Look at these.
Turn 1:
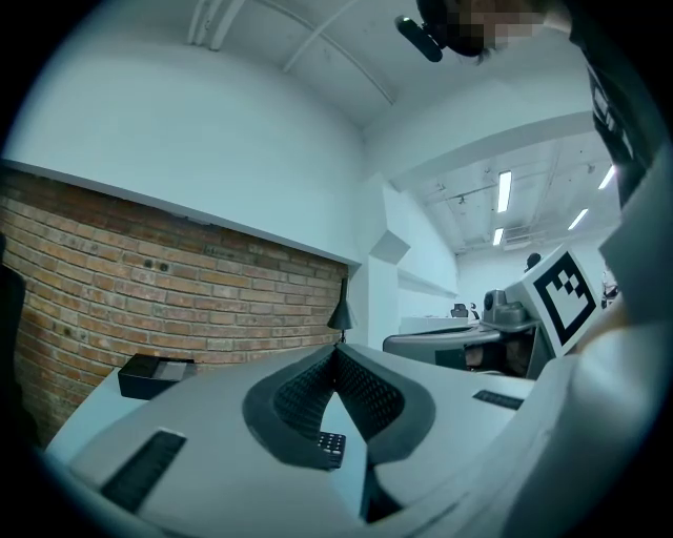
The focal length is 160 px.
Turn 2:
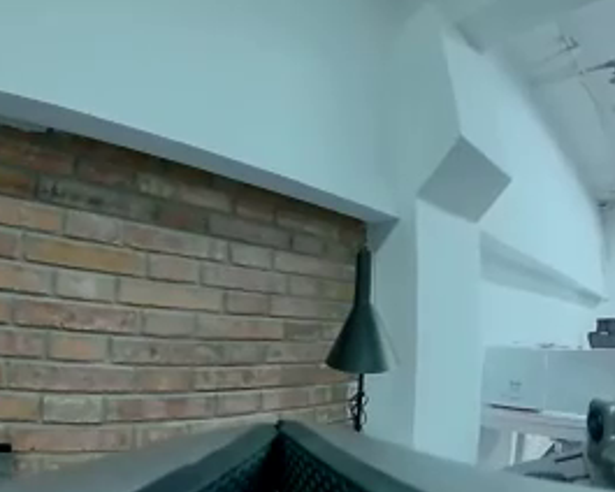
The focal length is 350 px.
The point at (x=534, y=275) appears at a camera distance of 86 inches.
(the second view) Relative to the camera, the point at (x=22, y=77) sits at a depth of 16 inches.
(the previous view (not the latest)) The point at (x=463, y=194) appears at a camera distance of 89 inches.
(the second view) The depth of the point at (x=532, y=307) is 87 inches.
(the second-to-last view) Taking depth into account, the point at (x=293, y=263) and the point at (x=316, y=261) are 6 inches apart.
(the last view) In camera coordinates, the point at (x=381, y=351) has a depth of 24 inches.
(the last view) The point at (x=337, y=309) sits 38 inches from the camera.
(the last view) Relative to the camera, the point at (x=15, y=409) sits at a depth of 18 inches.
